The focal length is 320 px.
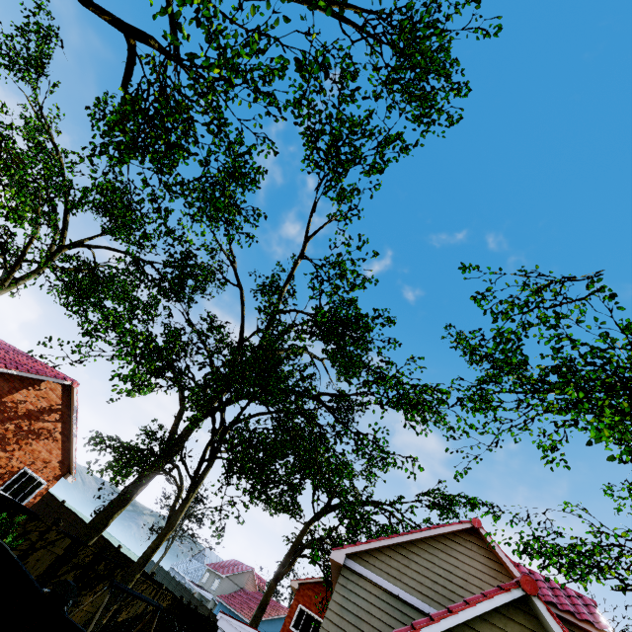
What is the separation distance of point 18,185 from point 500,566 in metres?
19.2

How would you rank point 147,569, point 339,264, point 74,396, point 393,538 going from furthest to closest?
point 147,569 → point 74,396 → point 339,264 → point 393,538

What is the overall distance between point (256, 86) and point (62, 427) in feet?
69.1

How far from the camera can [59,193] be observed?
25.0 meters

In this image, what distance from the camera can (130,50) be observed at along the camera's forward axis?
5.61 m

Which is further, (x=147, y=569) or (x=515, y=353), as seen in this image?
(x=147, y=569)

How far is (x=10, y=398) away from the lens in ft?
50.9

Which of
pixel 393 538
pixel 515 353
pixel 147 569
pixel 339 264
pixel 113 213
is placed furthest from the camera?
pixel 147 569

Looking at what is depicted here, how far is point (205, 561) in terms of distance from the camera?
227ft

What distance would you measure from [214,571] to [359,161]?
223 feet

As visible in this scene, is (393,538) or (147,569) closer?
(393,538)

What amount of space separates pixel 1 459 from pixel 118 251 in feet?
92.8

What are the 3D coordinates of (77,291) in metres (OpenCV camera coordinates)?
(-25.52, -2.59, 33.81)

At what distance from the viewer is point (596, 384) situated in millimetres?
6516

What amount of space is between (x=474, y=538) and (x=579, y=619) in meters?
3.38

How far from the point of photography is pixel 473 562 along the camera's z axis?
11.2 metres

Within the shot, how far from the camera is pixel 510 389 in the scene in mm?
6754

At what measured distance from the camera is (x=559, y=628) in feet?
20.3

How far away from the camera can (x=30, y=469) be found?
56.2 ft

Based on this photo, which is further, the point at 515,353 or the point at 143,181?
the point at 143,181

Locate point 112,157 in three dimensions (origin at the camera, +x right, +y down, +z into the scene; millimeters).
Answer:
(-3950, -3070, 6121)

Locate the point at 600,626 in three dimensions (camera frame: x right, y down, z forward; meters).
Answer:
(9.05, 9.87, 10.04)

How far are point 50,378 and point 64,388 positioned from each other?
1.30 metres
